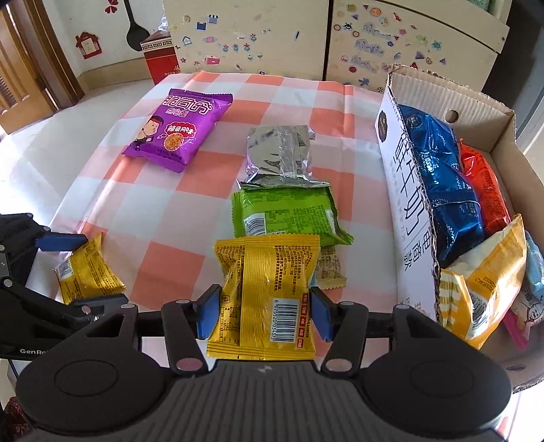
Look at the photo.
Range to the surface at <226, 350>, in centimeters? Roughly 13.0 centimeters
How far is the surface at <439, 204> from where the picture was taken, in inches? Roughly 5.7 inches
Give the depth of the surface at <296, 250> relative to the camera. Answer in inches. Roughly 5.4 inches
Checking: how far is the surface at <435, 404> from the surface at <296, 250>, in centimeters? Roughly 10.7 centimeters
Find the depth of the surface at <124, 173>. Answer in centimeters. Roughly 25.0 centimeters
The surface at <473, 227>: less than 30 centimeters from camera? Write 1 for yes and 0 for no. 1
